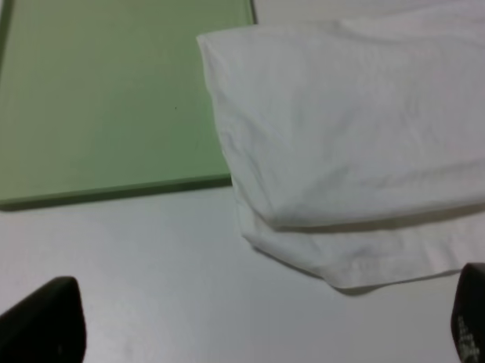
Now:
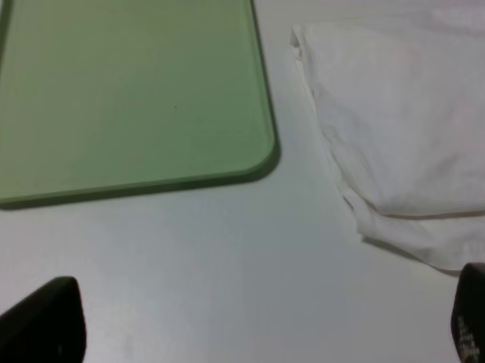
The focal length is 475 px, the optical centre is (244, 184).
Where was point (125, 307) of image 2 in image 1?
[125, 307]
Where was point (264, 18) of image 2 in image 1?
[264, 19]
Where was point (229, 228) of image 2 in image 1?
[228, 229]
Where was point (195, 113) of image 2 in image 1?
[195, 114]
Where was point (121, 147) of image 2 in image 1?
[122, 148]
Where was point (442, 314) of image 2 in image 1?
[441, 315]
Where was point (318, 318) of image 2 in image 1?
[317, 320]
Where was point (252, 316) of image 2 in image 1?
[251, 317]
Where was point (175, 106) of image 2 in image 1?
[176, 108]
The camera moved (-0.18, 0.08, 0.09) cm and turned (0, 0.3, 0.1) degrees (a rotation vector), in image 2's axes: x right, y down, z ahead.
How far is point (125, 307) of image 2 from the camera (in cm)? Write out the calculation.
Match in image 1: (125, 307)
Lens distortion: small
With the camera's turn undone = (125, 307) rotated by (0, -0.3, -0.1) degrees = (123, 307)
Parallax in x = 123 - 125 = -2 px, too small to triangulate
Depth by eye: about 26.3 cm
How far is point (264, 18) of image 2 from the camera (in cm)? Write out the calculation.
Match in image 1: (264, 19)
Lens distortion: small
With the camera's turn undone = (264, 19) rotated by (0, -0.3, -0.1) degrees = (261, 19)
Parallax in x = 261 - 264 = -3 px, too small to triangulate
Depth by eye: about 37.7 cm
